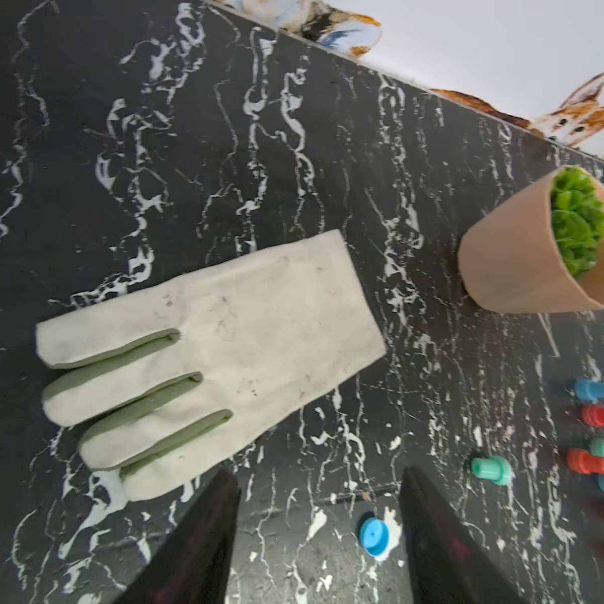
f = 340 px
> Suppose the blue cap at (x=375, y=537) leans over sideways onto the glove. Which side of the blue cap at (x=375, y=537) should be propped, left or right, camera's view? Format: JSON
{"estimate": "left"}
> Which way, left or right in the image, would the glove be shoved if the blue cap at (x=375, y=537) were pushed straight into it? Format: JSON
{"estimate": "left"}
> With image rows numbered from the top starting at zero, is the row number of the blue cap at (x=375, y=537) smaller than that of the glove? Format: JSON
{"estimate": "no"}
